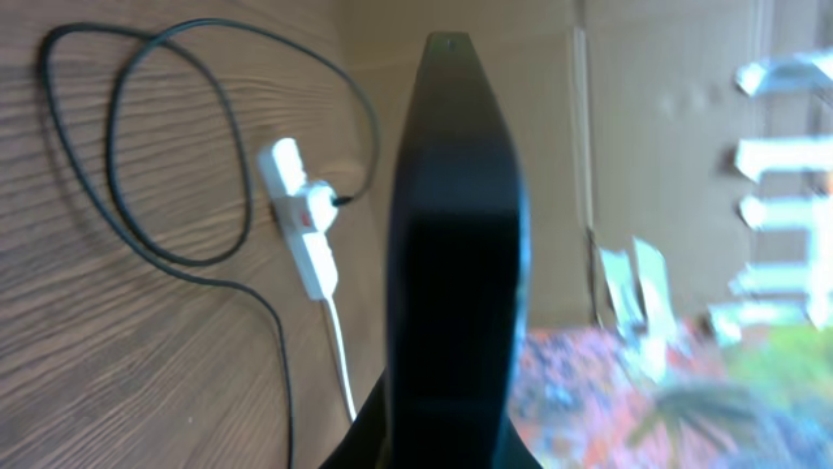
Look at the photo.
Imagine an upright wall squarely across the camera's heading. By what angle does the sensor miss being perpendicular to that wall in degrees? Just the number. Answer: 80
